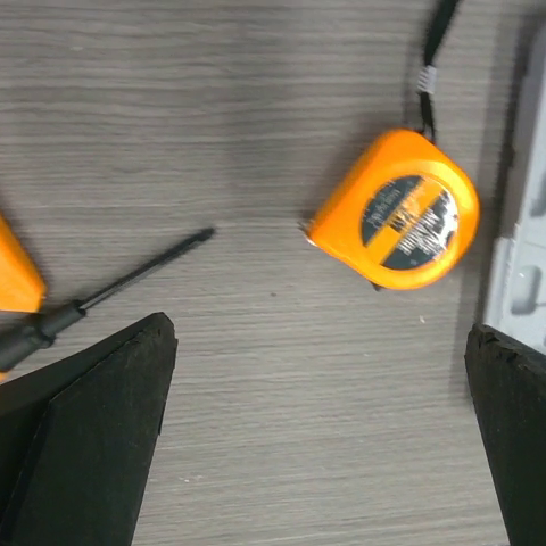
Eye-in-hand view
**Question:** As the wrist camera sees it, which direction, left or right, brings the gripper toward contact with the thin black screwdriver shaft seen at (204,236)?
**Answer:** left

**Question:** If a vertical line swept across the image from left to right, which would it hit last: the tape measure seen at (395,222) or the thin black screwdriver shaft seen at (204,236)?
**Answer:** the tape measure

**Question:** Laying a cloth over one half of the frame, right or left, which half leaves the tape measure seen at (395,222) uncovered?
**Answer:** left

